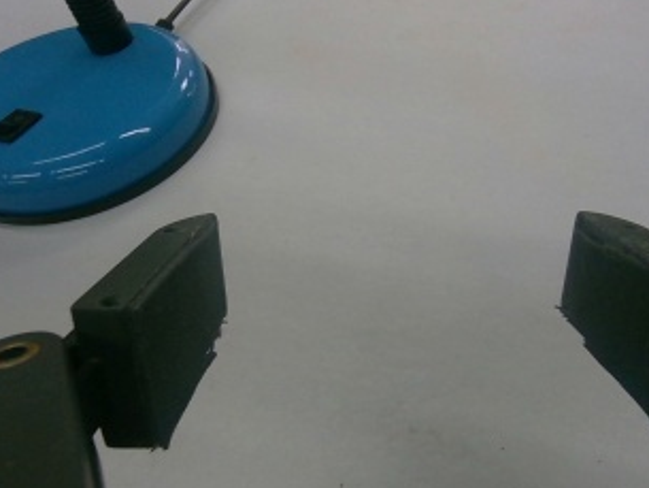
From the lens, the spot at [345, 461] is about 5.6 inches away.
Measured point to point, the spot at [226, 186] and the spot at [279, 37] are 5.2 inches apart.
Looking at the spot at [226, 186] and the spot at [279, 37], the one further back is the spot at [279, 37].
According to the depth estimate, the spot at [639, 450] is 5.2 inches from the camera.
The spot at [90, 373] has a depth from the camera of 2.7 inches.
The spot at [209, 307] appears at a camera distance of 3.7 inches.
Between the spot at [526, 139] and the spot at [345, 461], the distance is 6.6 inches.
